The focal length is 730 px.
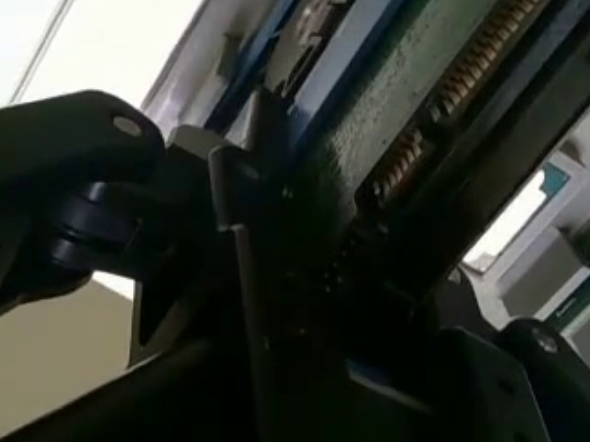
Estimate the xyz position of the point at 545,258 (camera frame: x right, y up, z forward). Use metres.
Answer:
(0.088, -0.013, 0.259)

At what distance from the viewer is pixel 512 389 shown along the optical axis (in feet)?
0.33

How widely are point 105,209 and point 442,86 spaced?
5.4 centimetres

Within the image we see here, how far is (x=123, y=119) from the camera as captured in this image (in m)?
0.11

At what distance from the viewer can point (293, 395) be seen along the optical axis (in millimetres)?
78

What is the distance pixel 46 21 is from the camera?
0.23 m

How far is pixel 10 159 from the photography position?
0.09 meters

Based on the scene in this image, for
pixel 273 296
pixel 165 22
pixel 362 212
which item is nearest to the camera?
pixel 273 296

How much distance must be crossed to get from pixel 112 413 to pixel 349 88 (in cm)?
8.0

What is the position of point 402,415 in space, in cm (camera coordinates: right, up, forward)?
(1.4, -2.6, 9.7)

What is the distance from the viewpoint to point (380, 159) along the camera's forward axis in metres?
0.11

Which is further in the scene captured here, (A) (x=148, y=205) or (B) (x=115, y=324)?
(B) (x=115, y=324)

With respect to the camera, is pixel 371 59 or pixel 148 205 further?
pixel 371 59

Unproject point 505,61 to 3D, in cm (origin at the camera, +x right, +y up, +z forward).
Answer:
(2.9, 2.2, 10.1)

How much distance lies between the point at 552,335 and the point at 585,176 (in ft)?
0.46

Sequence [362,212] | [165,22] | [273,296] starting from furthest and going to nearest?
[165,22], [362,212], [273,296]

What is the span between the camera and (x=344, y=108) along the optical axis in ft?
0.44

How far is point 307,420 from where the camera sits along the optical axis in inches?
2.98

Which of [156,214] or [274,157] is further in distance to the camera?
[274,157]

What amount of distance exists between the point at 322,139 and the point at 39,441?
82 mm

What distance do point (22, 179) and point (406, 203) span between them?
0.06 metres

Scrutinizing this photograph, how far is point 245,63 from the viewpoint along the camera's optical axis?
219mm
